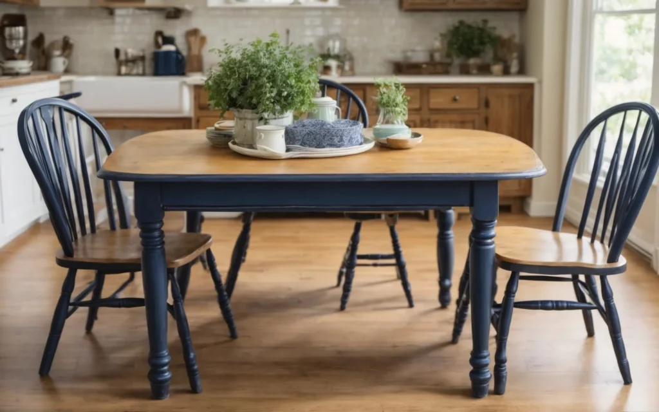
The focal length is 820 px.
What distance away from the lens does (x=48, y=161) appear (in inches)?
108

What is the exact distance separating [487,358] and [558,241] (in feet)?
1.71

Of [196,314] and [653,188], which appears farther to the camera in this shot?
[653,188]

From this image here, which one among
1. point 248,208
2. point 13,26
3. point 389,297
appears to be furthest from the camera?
point 13,26

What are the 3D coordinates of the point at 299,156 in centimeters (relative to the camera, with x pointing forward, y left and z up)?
(263, 10, 16)

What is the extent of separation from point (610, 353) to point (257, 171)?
149 centimetres

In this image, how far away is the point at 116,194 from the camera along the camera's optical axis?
3.17 meters

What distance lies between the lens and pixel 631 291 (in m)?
3.71

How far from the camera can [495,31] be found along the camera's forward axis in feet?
19.4

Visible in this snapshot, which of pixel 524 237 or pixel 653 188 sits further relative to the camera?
pixel 653 188

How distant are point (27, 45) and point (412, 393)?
4.53 metres

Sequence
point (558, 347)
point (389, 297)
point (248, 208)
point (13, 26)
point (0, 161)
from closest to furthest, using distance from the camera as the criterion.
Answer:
point (248, 208), point (558, 347), point (389, 297), point (0, 161), point (13, 26)

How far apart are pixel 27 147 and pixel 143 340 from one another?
2.99 feet

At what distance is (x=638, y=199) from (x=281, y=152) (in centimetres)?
112

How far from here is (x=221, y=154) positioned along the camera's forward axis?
2746 mm

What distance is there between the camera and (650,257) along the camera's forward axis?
420 cm

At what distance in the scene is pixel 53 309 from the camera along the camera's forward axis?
11.5ft

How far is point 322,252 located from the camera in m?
4.45

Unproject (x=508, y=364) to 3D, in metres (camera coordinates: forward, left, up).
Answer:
(2.89, -0.63, -0.56)

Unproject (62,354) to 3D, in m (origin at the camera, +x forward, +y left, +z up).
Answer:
(3.00, 0.98, -0.54)

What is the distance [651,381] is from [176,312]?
5.21ft

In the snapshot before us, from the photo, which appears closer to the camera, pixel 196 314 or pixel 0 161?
pixel 196 314

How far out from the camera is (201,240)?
2.92 meters
